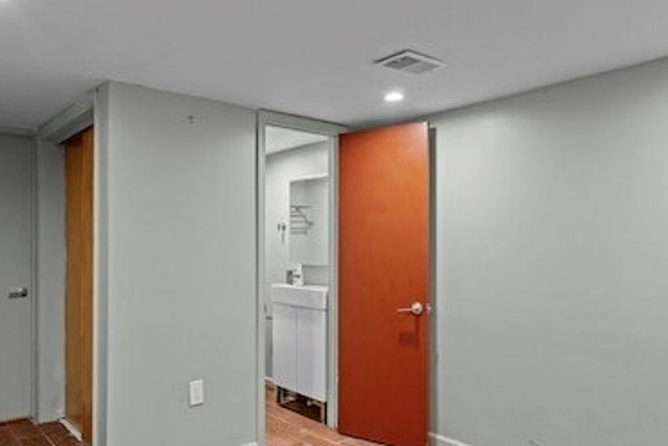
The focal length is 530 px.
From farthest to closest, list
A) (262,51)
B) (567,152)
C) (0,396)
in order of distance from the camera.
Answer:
1. (0,396)
2. (567,152)
3. (262,51)

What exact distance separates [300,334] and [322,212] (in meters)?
1.05

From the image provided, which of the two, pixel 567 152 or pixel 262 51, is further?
pixel 567 152

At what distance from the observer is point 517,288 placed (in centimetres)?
323

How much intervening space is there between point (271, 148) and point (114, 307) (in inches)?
101

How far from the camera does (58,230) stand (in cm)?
386

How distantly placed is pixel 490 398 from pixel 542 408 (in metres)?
0.32

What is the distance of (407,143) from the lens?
3.59 m

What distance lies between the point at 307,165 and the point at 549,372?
8.55 feet

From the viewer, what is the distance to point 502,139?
131 inches

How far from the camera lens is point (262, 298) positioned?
340 centimetres

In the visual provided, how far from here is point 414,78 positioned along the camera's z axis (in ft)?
9.44

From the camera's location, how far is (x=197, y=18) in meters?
2.04

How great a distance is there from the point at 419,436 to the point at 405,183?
5.41 feet

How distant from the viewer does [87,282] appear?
10.7 ft

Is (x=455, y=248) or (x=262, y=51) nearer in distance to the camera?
(x=262, y=51)

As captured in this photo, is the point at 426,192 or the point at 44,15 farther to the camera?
the point at 426,192

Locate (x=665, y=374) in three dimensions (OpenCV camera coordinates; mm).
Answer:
(1548, 727, 2665)

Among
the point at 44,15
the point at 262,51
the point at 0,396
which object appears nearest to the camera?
the point at 44,15

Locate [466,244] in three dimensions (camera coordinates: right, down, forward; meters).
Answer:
(0.82, 0.15, 3.48)

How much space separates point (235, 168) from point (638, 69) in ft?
7.10

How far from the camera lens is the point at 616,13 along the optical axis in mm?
2203

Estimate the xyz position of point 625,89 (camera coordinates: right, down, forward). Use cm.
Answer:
(142, -65, 285)
